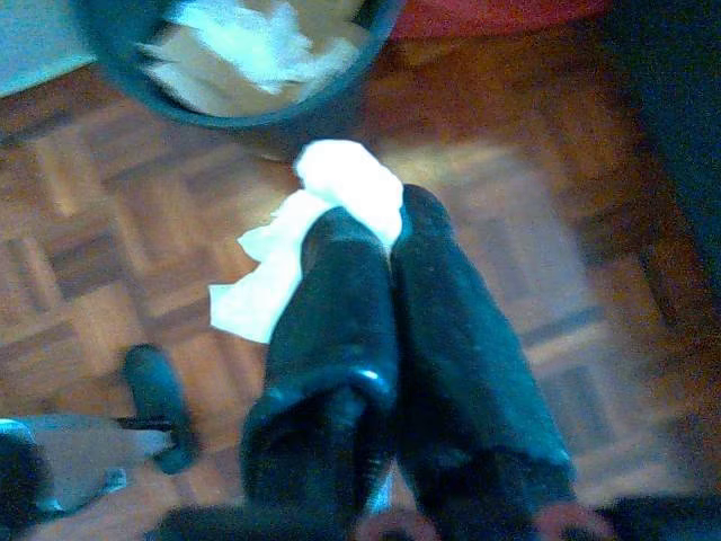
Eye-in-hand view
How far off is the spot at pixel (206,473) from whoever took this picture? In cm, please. approx. 65.7 cm
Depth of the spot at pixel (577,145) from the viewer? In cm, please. approx. 66.9 cm
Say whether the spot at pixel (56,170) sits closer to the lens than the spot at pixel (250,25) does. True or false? false
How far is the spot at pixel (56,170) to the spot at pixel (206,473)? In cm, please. approx. 49.8 cm
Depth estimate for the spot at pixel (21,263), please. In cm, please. approx. 67.8 cm
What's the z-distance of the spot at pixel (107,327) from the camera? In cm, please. approx. 66.9 cm
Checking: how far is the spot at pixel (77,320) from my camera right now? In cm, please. approx. 67.1 cm
